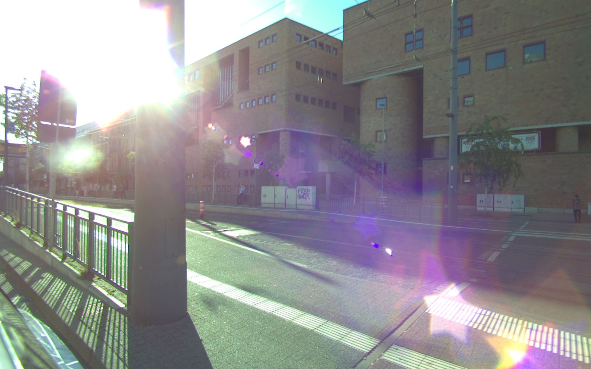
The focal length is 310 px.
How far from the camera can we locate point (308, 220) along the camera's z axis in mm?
14456

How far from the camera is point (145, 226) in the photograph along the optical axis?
30.6 feet

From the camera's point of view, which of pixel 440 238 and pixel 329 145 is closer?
pixel 440 238

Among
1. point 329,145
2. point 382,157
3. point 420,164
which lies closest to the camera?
point 382,157

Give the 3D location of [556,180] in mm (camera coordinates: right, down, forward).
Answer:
(19880, -188, 23035)

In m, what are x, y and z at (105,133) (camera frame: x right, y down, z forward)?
(-44.92, -11.67, 74.43)

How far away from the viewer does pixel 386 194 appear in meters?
31.0

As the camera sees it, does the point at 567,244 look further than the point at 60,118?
Yes

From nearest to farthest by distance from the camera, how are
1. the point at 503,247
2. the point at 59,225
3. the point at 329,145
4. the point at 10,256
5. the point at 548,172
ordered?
the point at 59,225, the point at 10,256, the point at 503,247, the point at 548,172, the point at 329,145

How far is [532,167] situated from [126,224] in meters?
28.0

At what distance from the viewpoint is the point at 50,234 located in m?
5.80

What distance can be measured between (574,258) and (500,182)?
2144 cm

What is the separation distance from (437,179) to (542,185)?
24.3 ft

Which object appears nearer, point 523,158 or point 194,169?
point 523,158

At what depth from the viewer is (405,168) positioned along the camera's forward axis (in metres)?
31.0

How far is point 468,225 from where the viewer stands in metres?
14.5

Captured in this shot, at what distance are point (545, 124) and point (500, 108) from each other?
10.9 feet

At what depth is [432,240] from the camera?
9.08 meters

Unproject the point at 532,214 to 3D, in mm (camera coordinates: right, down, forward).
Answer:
(18266, 2255, 23177)

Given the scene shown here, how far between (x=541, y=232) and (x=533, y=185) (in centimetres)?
1563

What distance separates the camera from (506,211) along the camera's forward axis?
80.4ft

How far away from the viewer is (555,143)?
28.1m

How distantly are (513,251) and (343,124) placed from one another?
35.2 meters
